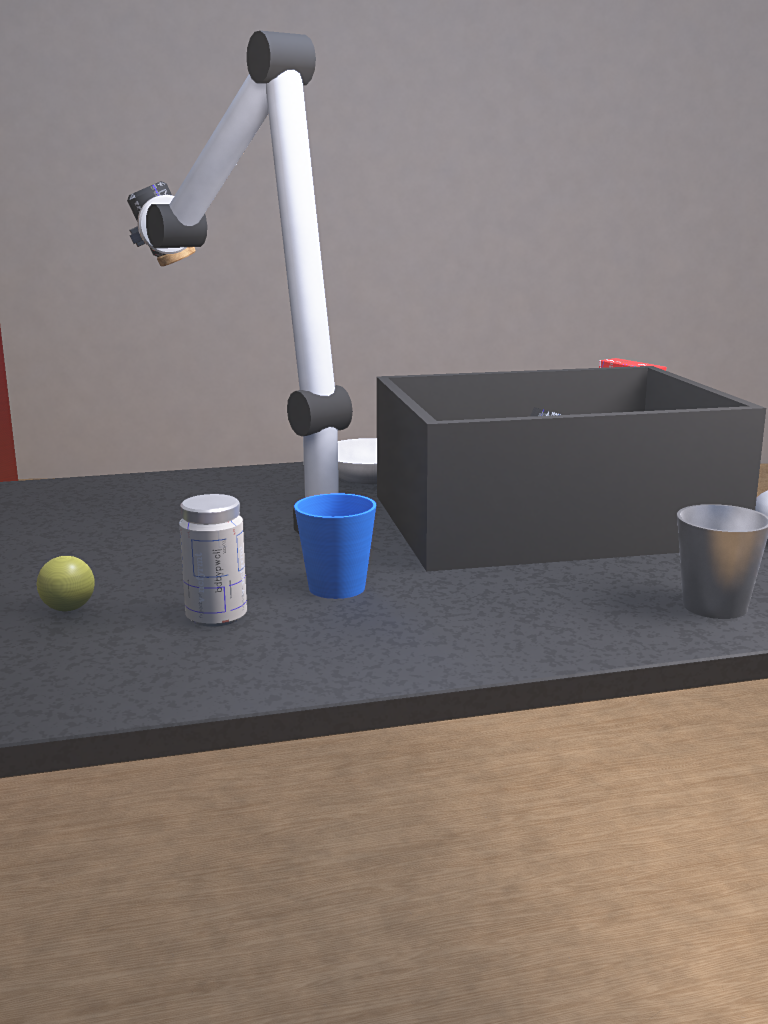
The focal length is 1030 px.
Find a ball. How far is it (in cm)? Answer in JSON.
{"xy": [65, 583], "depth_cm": 102.8}
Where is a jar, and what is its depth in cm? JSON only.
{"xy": [213, 559], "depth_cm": 99.3}
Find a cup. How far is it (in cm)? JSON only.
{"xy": [336, 542], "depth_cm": 105.9}
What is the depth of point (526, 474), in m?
1.151
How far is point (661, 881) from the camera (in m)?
1.819
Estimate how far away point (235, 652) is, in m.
0.963
